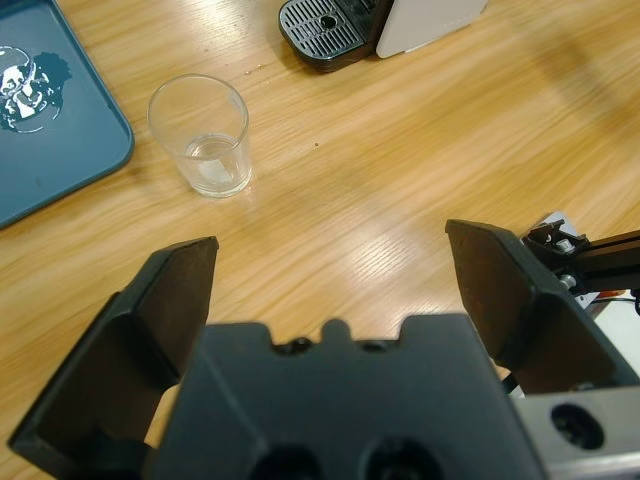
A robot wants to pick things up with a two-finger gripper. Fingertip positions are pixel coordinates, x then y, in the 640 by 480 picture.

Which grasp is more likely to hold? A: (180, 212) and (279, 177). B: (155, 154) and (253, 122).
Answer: B

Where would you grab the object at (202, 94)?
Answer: [[148, 147], [256, 120]]

